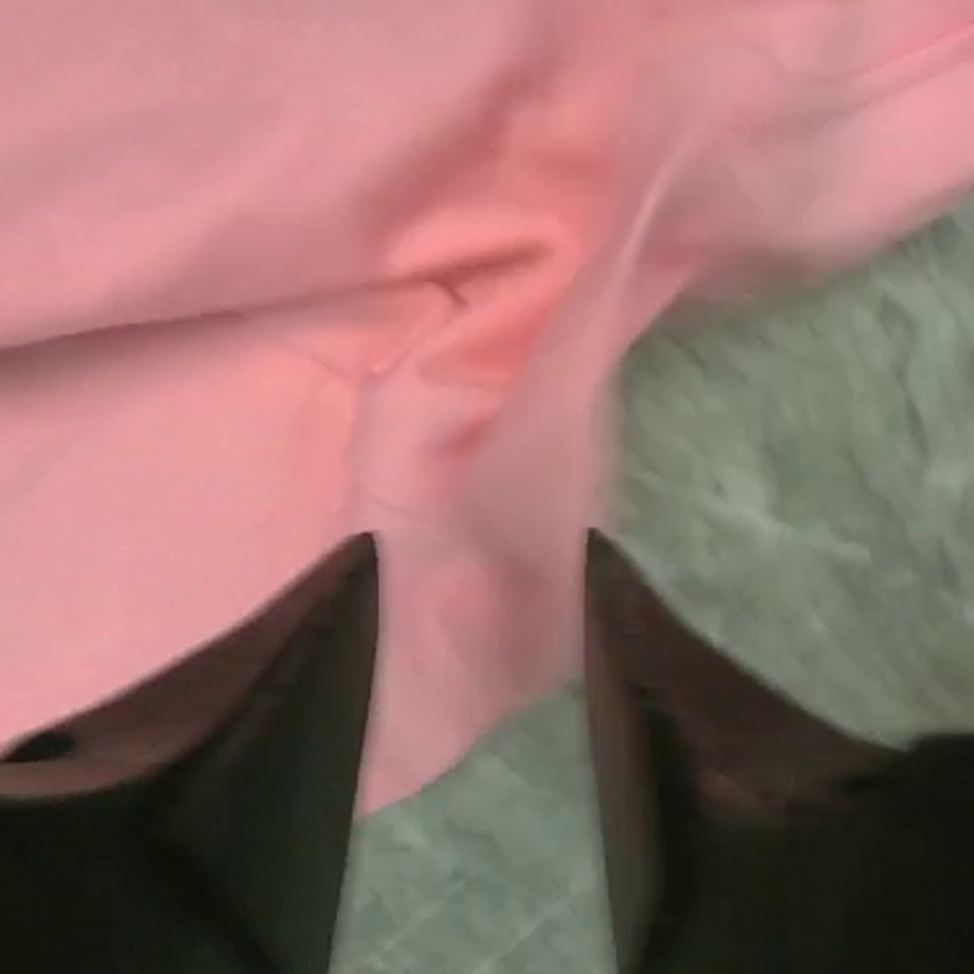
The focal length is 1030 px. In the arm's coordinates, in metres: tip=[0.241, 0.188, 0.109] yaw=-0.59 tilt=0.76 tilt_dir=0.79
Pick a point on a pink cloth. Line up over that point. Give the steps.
Pink cloth: pixel (176, 202)
Spot straight below the gripper: (426, 467)
Error right in the image ≈ -0.053 m
Error up in the image ≈ 0.059 m
Image right, in the arm's axes = (cos(yaw), sin(yaw)) = (cos(-0.59), sin(-0.59)) = (0.831, -0.556)
Image up, in the arm's axes = (-sin(yaw), cos(yaw)) = (0.556, 0.831)
Move = error right × image right + error up × image up = -0.053 × (0.831, -0.556) + 0.059 × (0.556, 0.831) = (-0.011, 0.078) m
New position = tip + move = (0.241, 0.188) + (-0.011, 0.078) = (0.230, 0.266) m
Length of the move = √((-0.011)² + 0.078²) = 0.079 m
Lined up to begin with (within 0.02 m)? 0.079 ≥ 0.02, so no
